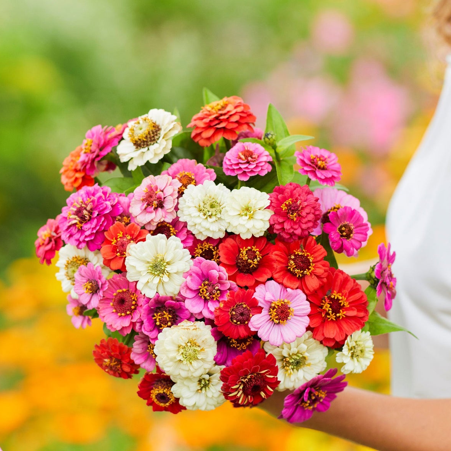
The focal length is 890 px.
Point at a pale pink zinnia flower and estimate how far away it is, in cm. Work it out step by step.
Pixel: (280, 313)
Opposite edges: (273, 280), (285, 343)
Apparent size = √((285 - 273)² + (343 - 280)²) = 64 px
Real size ≈ 5.6 cm
Distance = focal length × real size / apparent size = 890 × 5.6 / 64 = 77.9 cm
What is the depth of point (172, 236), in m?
0.80
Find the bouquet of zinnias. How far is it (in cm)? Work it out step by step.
Pixel: (215, 261)
Opposite edges: (65, 158), (368, 361)
Apparent size = √((368 - 65)² + (361 - 158)²) = 365 px
Real size ≈ 33.1 cm
Distance = focal length × real size / apparent size = 890 × 33.1 / 365 = 80.7 cm
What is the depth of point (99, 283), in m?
0.83
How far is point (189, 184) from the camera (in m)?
0.82
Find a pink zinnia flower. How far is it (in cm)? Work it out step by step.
Pixel: (386, 275)
Opposite edges: (383, 243), (387, 310)
Apparent size = √((387 - 383)² + (310 - 243)²) = 67 px
Real size ≈ 6.3 cm
Distance = focal length × real size / apparent size = 890 × 6.3 / 67 = 83.7 cm
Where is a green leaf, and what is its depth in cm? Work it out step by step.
Pixel: (382, 325)
Opposite edges: (367, 322), (418, 338)
Apparent size = √((418 - 367)² + (338 - 322)²) = 53 px
Real size ≈ 5.1 cm
Distance = focal length × real size / apparent size = 890 × 5.1 / 53 = 85.6 cm
